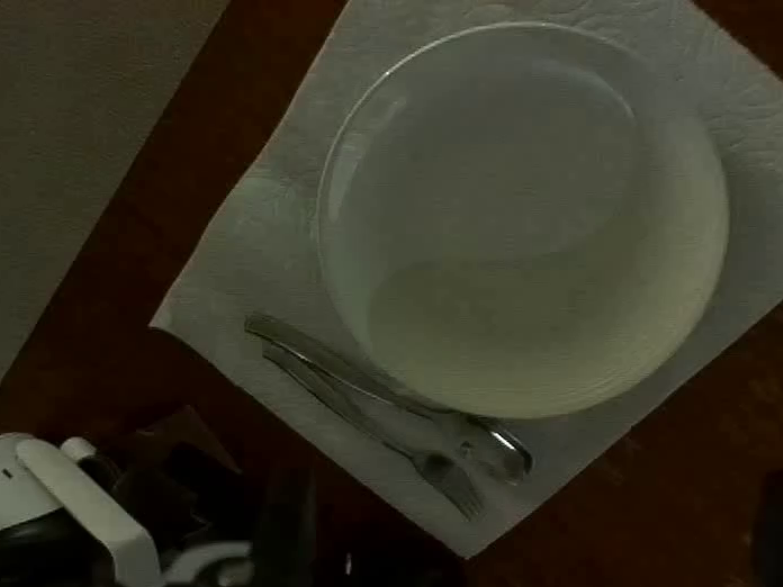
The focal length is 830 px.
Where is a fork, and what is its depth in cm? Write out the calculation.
Position in the image: (442, 473)
Edges: (282, 347), (481, 507)
Apparent size = √((481 − 282)² + (507 − 347)²) = 255 px
Real size ≈ 17.3 cm
Depth = focal length × real size / apparent size = 830 × 17.3 / 255 = 56.3 cm
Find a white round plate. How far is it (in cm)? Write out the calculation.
Position in the image: (522, 211)
Edges: (360, 102), (682, 341)
Apparent size = √((682 − 360)² + (341 − 102)²) = 401 px
Real size ≈ 21.7 cm
Depth = focal length × real size / apparent size = 830 × 21.7 / 401 = 44.9 cm
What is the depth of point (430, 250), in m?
0.481
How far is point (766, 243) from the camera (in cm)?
44.7
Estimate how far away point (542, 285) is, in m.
0.480
